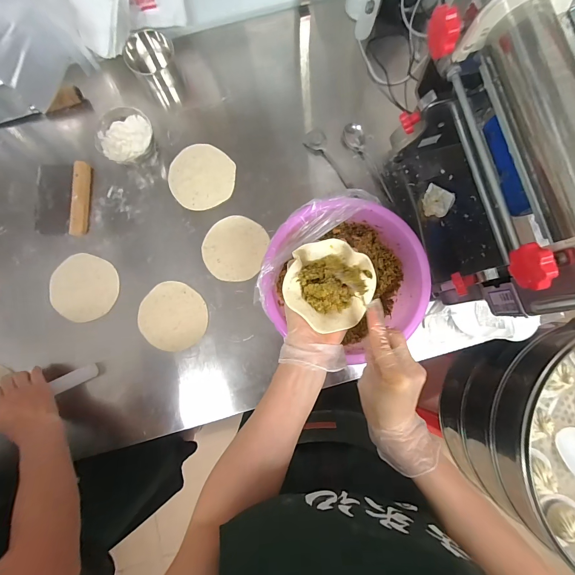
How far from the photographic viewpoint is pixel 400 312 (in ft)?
1.822

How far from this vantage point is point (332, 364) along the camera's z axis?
1.249 feet

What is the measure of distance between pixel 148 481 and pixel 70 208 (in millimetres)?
642

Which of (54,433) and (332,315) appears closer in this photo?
(332,315)

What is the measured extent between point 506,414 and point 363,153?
604 mm

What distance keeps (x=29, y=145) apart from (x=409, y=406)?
3.554ft

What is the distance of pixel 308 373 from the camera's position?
374 mm

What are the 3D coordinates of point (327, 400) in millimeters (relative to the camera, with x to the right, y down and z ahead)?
(83, 234, 648)

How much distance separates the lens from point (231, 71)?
79.0cm

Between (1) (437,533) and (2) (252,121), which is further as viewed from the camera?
(2) (252,121)

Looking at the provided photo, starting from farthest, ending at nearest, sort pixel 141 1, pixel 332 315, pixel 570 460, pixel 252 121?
pixel 252 121 → pixel 570 460 → pixel 141 1 → pixel 332 315

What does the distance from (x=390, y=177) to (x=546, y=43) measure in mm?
335

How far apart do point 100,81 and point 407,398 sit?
0.859 metres

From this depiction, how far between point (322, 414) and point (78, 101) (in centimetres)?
78.0

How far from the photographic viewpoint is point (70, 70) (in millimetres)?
629

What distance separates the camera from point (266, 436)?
0.351m

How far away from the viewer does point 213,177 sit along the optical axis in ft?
2.099

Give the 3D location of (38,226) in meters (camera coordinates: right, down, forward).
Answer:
(-0.505, -0.124, 0.633)

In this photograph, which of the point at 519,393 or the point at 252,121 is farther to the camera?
the point at 252,121

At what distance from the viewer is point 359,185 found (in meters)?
0.652

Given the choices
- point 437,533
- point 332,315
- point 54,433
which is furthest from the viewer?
point 54,433

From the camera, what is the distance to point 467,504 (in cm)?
33.4

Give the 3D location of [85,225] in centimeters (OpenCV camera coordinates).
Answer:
(-40.7, -12.4, 62.9)
